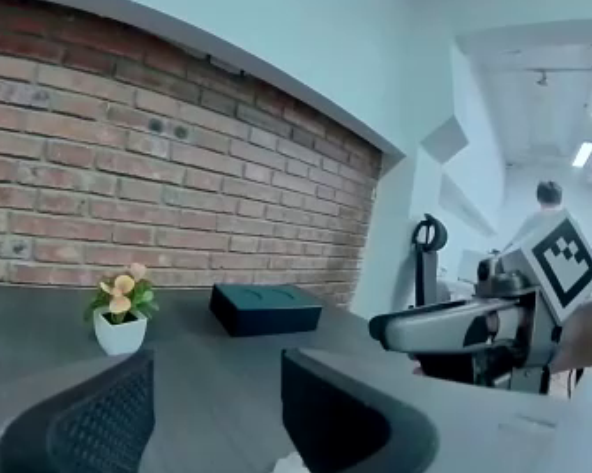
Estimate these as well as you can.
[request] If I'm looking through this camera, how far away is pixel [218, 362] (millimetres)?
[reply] 430 mm.
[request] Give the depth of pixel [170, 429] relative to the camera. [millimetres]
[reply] 256 mm.
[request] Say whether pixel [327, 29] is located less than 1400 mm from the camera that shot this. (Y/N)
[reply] Y.
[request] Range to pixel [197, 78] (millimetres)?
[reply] 627 mm.
